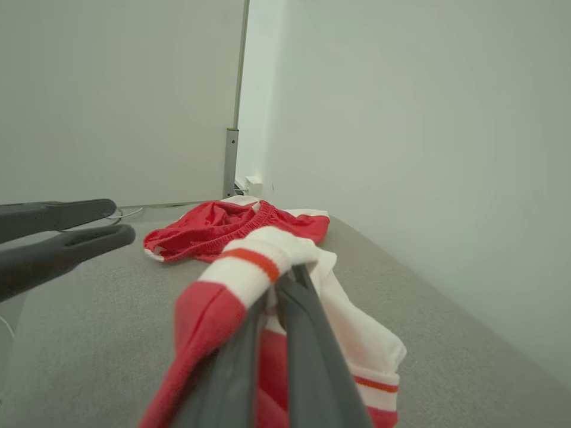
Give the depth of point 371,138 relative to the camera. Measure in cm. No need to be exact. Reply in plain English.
The camera is separated from point 371,138 by 70 centimeters.
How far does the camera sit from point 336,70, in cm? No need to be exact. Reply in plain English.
The z-distance from the camera to point 336,70 is 79 centimeters.
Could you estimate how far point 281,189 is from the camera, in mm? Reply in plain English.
From the viewpoint of this photo, point 281,189 is 1068 millimeters away.
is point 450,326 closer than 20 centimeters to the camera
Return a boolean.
false
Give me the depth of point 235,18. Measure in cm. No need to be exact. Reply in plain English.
From the viewpoint of this photo, point 235,18 is 88 centimeters away.
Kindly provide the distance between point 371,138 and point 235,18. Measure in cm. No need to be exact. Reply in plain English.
Taking depth into account, point 371,138 and point 235,18 are 57 centimeters apart.
